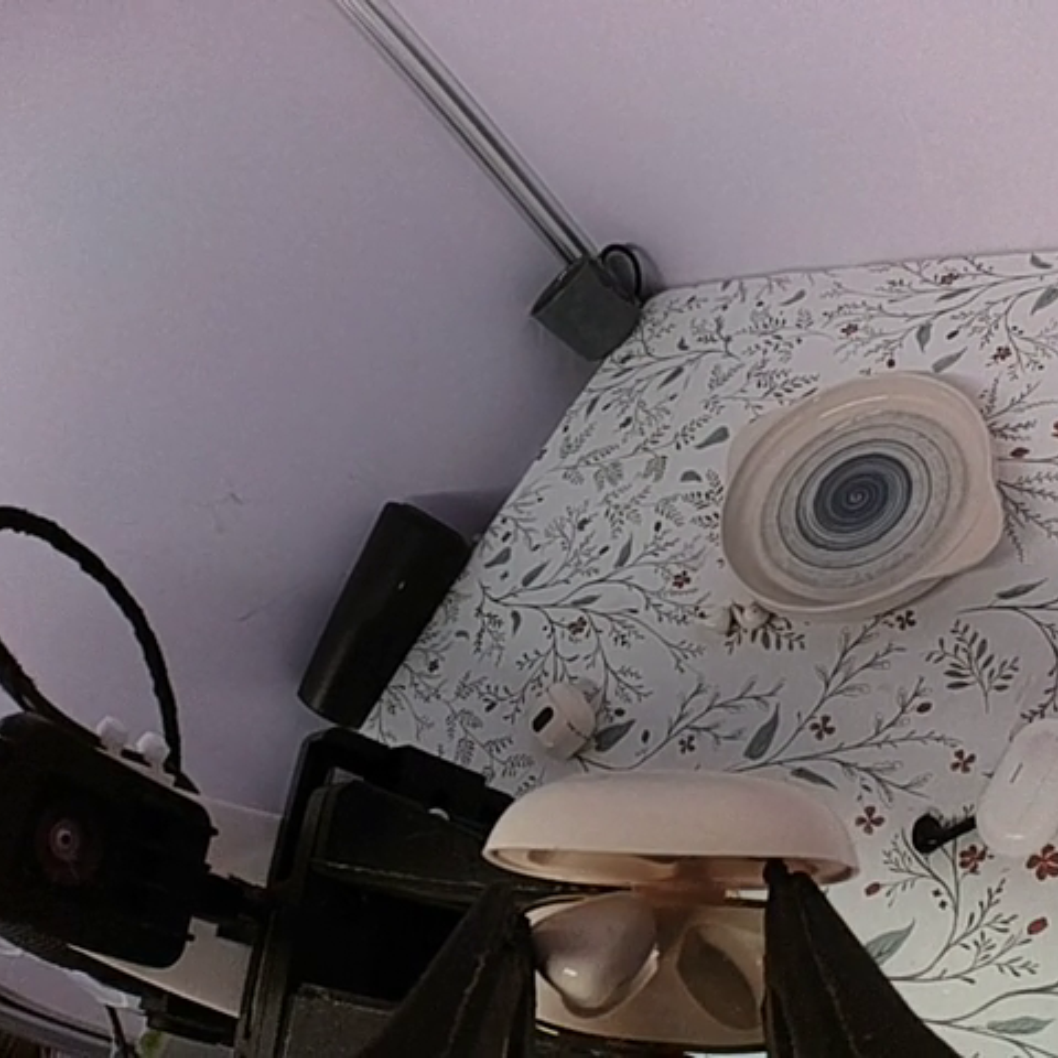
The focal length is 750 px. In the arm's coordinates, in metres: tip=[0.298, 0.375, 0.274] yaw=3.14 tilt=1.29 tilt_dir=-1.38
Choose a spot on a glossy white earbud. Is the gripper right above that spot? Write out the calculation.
Glossy white earbud: pixel (598, 948)
Spot straight below the gripper: (1000, 1008)
Error right in the image ≈ -0.009 m
Error up in the image ≈ -0.004 m
Image right, in the arm's axes = (cos(yaw), sin(yaw)) = (cos(3.14), sin(3.14)) = (-1.000, 0.002)
Image up, in the arm's axes = (-sin(yaw), cos(yaw)) = (-0.002, -1.000)
Move = error right × image right + error up × image up = -0.009 × (-1.000, 0.002) + (-0.004) × (-0.002, -1.000) = (0.009, 0.004) m
Target = tip + move = (0.298, 0.375) + (0.009, 0.004) = (0.307, 0.379) m
Distance to move = √(0.009² + 0.004²) = 0.010 m
Lined up (within 0.02 m)? 0.010 < 0.02, so yes
